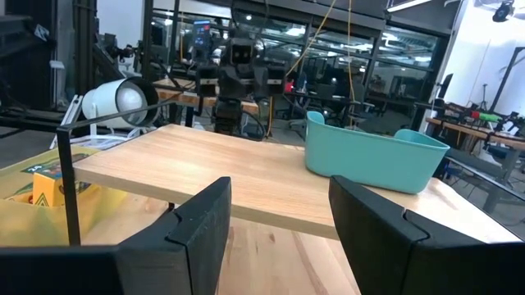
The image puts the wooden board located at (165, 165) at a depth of twenty-seven centimetres.
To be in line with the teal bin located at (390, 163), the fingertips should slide thirteen centimetres to the right.
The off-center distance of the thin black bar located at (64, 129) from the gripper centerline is seventeen centimetres to the left.
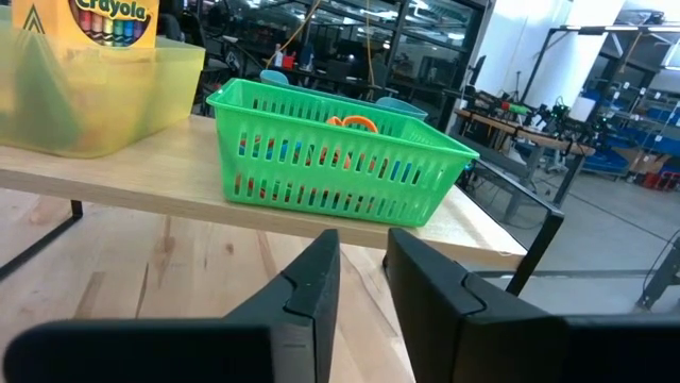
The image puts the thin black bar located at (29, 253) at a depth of thirty-three centimetres.
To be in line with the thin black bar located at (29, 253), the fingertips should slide thirty centimetres to the left.
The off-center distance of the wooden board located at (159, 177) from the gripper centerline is twelve centimetres to the left.
